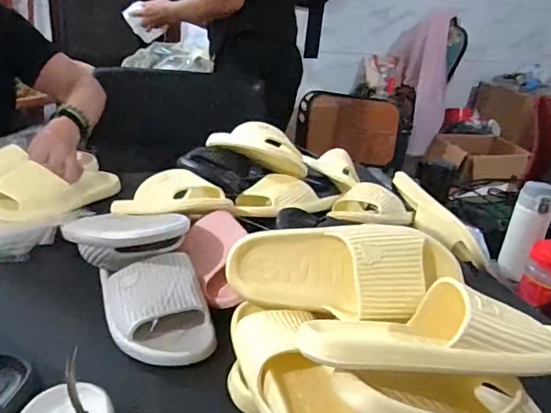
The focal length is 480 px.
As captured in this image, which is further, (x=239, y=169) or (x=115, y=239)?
(x=239, y=169)

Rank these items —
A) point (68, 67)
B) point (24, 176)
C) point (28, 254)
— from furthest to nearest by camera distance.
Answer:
point (68, 67) > point (24, 176) > point (28, 254)

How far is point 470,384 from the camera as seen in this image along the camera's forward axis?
53.4 centimetres

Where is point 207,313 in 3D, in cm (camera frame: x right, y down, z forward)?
(-8.3, 13.1, 59.0)

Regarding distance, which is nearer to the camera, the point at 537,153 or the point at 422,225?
the point at 422,225

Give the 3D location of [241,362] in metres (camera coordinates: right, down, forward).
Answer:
(-0.036, 0.164, 0.506)

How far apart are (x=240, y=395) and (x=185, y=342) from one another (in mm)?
106

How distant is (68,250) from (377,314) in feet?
1.510

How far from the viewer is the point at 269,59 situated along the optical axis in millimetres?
1667

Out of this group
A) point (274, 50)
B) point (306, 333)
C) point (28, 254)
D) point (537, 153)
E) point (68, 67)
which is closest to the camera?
point (306, 333)

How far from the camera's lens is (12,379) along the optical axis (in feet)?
1.588

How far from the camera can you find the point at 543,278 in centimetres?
86.8

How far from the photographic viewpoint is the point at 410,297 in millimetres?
491

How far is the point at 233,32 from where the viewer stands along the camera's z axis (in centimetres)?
167.0

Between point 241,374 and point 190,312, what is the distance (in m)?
0.115

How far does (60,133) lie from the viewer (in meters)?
0.881

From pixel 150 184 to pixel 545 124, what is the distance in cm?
209.0

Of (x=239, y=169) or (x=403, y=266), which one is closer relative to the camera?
(x=403, y=266)

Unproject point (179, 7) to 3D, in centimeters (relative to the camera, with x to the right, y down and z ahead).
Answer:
(-32.2, -67.0, 162.6)

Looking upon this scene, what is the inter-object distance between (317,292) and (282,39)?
1283 mm

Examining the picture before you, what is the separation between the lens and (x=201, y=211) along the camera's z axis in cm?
67.7

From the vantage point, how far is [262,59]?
5.492 ft

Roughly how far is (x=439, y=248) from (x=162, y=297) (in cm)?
32.7
